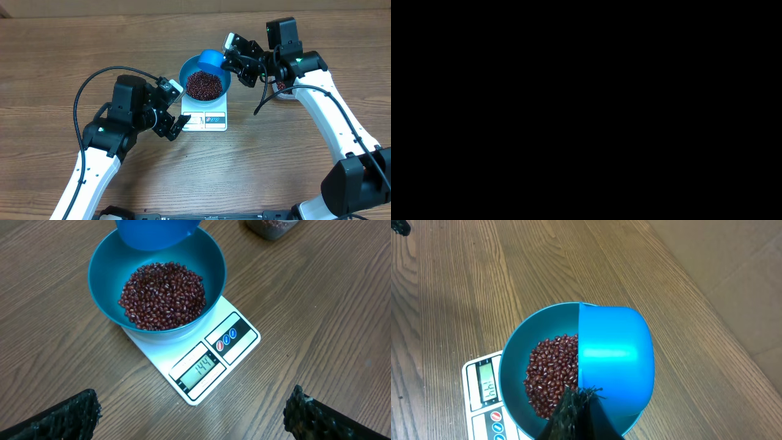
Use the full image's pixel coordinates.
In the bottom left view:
the camera and the scale near (235, 333) less than 0.1 m apart? (Y/N) N
the camera and the beans near (162, 293) less than 0.6 m apart? (Y/N) Y
the camera and point (252, 301) less than 0.62 m apart? (Y/N) Y
the camera and point (23, 373) less than 0.2 m apart? (Y/N) N
